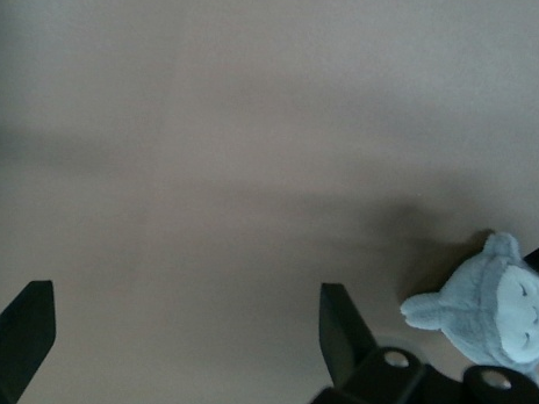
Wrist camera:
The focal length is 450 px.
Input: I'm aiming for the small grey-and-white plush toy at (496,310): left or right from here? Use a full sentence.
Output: The small grey-and-white plush toy at (496,310) is positioned to the gripper's right.
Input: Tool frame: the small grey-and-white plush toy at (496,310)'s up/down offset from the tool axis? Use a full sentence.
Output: Viewed through the wrist-mounted camera, the small grey-and-white plush toy at (496,310) is displaced vertically from the gripper's boresight by 8.3 cm down.
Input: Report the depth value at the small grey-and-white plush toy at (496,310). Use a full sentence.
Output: The small grey-and-white plush toy at (496,310) has a depth from the camera of 33.9 cm.
